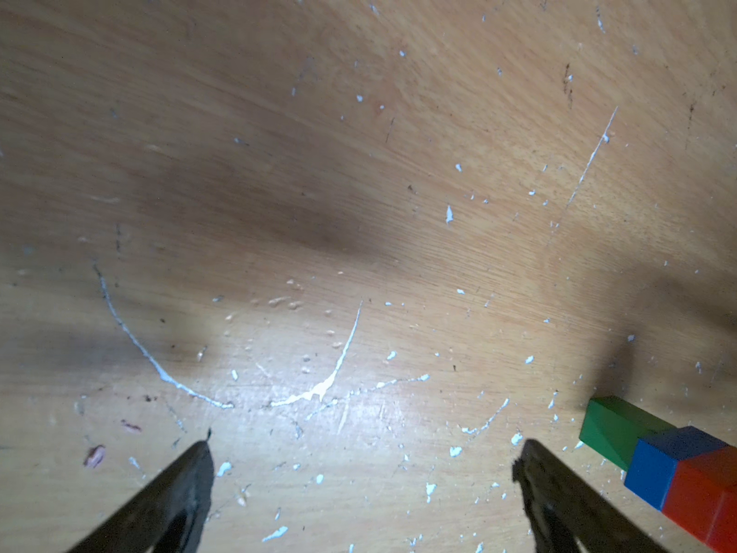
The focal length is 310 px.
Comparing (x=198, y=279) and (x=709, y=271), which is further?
(x=709, y=271)

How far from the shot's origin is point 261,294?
0.414 feet

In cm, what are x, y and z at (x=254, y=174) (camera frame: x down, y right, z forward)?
(-3.6, -4.3, 11.7)

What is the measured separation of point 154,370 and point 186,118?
0.287 ft

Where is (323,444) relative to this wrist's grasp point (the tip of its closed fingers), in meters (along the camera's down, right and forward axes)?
(0.026, -0.019, 0.057)

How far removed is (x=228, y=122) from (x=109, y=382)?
0.099 meters

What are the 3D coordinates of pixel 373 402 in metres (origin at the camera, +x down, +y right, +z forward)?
(0.060, 0.002, 0.158)

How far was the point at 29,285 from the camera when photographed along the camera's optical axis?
9.6cm

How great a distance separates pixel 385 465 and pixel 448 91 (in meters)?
0.179

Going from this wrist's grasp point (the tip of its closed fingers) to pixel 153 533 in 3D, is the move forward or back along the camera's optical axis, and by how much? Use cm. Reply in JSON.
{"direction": "back", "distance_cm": 2.7}

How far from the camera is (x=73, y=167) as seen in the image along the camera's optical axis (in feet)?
0.313

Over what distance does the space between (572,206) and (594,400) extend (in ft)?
0.463

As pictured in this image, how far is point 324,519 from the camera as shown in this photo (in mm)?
161

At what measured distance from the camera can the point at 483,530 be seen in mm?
215

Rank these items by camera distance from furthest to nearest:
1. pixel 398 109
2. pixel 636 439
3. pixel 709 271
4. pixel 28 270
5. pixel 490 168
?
pixel 709 271 → pixel 636 439 → pixel 490 168 → pixel 398 109 → pixel 28 270

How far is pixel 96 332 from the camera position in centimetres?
10.6

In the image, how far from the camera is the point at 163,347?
0.379 ft

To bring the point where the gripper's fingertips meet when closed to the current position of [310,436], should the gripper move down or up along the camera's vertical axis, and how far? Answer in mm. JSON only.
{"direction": "down", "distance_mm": 21}

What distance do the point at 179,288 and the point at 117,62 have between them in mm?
70

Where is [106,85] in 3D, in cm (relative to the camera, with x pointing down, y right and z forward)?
(-5.6, -8.2, 9.5)

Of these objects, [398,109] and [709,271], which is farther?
[709,271]

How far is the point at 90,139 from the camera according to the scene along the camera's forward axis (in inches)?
3.77

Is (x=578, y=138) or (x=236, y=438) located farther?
(x=578, y=138)

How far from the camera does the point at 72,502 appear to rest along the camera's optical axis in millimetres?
113

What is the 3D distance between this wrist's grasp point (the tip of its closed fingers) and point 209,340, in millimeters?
72

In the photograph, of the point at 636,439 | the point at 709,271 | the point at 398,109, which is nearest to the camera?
the point at 398,109

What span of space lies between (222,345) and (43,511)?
3.30 inches
